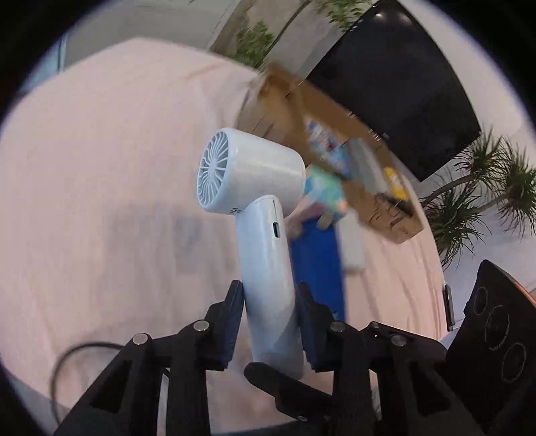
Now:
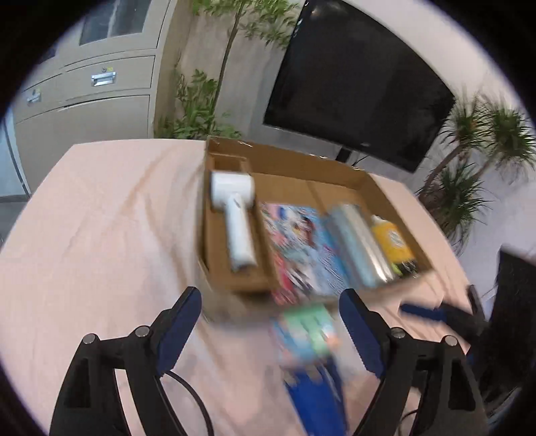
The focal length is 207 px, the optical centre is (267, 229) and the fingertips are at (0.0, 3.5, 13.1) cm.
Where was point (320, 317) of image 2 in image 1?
[335, 184]
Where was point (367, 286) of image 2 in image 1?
[368, 193]
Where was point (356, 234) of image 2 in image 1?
[367, 163]
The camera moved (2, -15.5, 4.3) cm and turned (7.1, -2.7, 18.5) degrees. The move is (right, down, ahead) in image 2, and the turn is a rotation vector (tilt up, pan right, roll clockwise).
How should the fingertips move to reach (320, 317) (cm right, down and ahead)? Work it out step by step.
Match in image 1: (335, 184)
Lens distortion: too large to triangulate
Estimated depth ≈ 21.4 cm
Right of the camera ≈ 5.9 cm
Down from the camera ≈ 9.9 cm
From the fingertips = (right, down, depth) - fingertips = (5.9, 9.9, 21.4) - (0.0, 3.5, 13.1) = (5.9, 6.4, 8.3) cm
Would the fingertips close on that exact spot? no
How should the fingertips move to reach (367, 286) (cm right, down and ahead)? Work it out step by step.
Match in image 1: (368, 193)
Lens distortion: too large to triangulate
Estimated depth ≈ 28.0 cm
Right of the camera ≈ 15.2 cm
Down from the camera ≈ 8.7 cm
From the fingertips = (right, down, depth) - fingertips = (15.2, 8.7, 28.0) - (0.0, 3.5, 13.1) = (15.2, 5.2, 14.9) cm
Would the fingertips close on that exact spot? no
